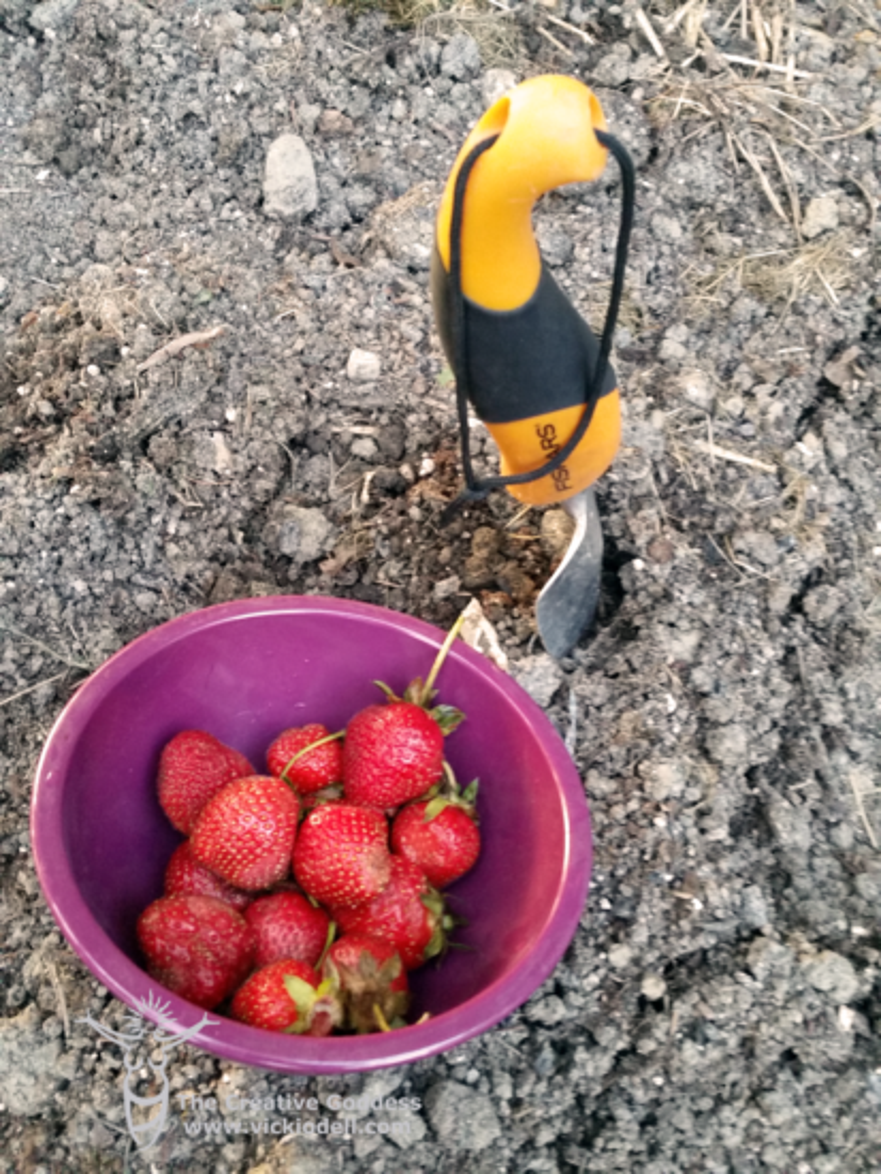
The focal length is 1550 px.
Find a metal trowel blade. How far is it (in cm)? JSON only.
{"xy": [572, 581], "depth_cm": 53.1}
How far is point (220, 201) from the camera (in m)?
0.658
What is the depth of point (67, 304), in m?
0.622
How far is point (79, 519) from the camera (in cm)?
56.9
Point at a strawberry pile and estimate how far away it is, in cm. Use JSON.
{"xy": [312, 869], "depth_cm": 46.6}
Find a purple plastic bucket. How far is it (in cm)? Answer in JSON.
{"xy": [246, 711], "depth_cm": 51.5}
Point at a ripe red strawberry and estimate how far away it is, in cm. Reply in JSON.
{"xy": [399, 741], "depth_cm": 47.5}
